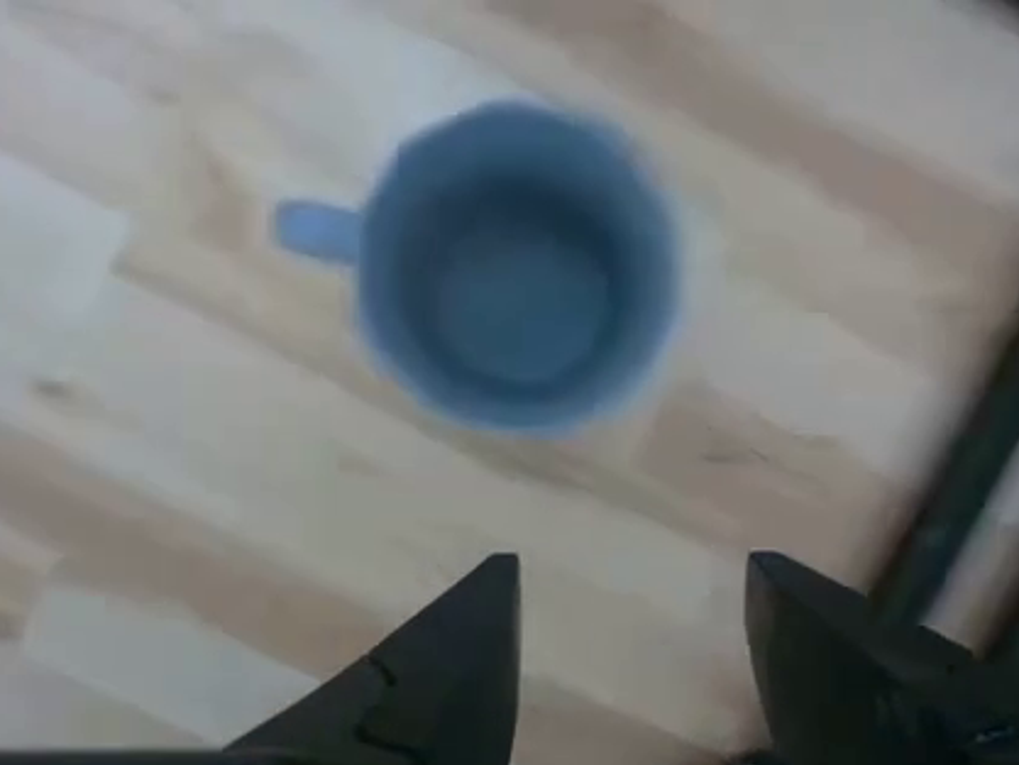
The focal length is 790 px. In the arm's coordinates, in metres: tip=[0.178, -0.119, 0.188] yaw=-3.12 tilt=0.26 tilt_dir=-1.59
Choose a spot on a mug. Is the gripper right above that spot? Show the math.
Mug: at (502, 245)
Going straight down, the gripper lands at: (580, 435)
Offset right in the image ≈ -0.029 m
Offset up in the image ≈ 0.073 m
Image right, in the arm's axes = (cos(yaw), sin(yaw)) = (cos(-3.12), sin(-3.12)) = (-1.000, -0.022)
Image up, in the arm's axes = (-sin(yaw), cos(yaw)) = (0.022, -1.000)
Move = offset right × image right + offset up × image up = -0.029 × (-1.000, -0.022) + 0.073 × (0.022, -1.000) = (0.031, -0.072) m
Target = tip + move = (0.178, -0.119) + (0.031, -0.072) = (0.209, -0.191) m
Distance to move = √(0.031² + (-0.072)²) = 0.078 m
Lined up (within 0.02 m)? 0.078 ≥ 0.02, so no
